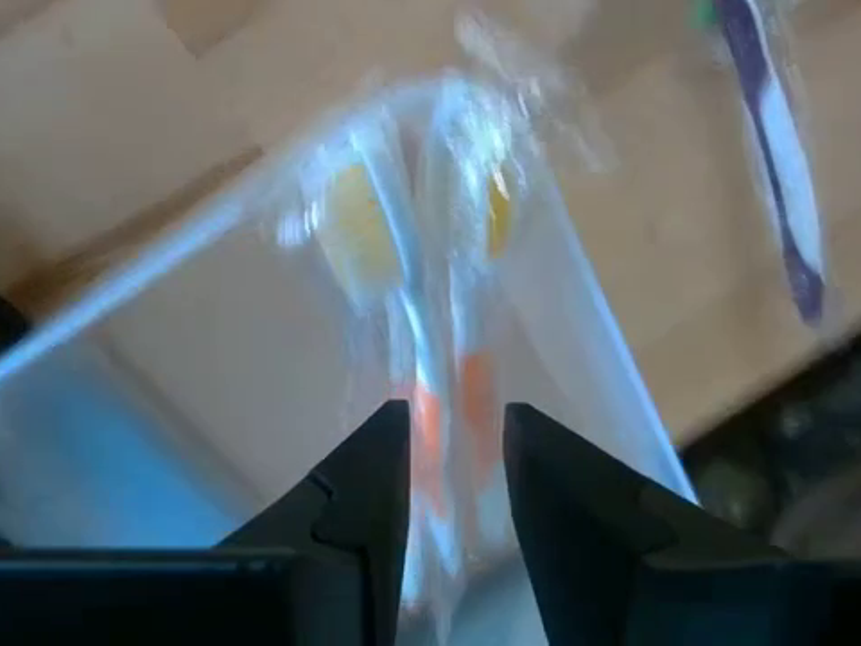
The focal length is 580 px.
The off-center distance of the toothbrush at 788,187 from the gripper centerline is 126 mm right.
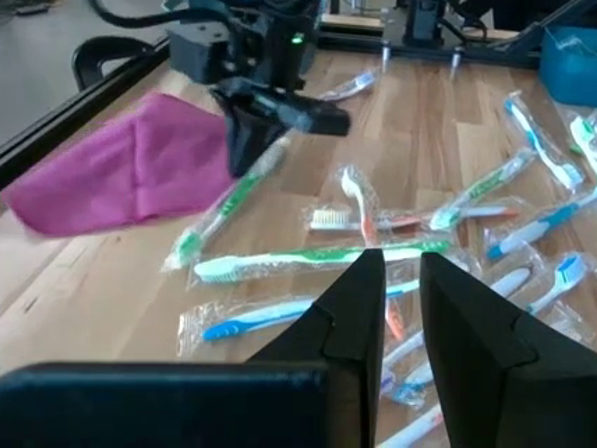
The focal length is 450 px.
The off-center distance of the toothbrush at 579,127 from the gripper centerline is 222 mm right.
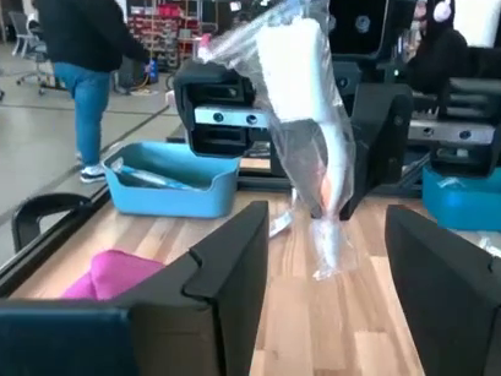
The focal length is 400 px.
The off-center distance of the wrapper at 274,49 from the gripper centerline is 15 mm left.
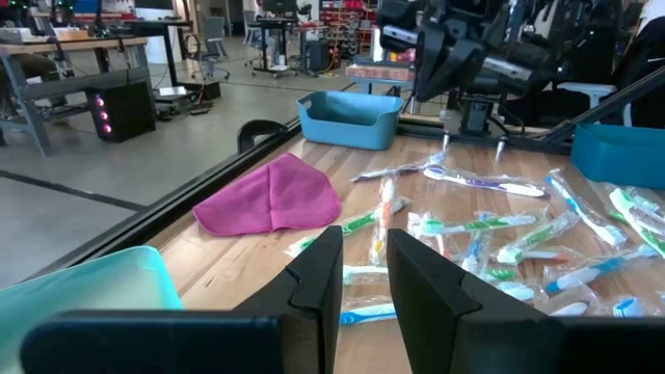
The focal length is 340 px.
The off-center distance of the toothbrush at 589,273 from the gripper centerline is 249 mm right.
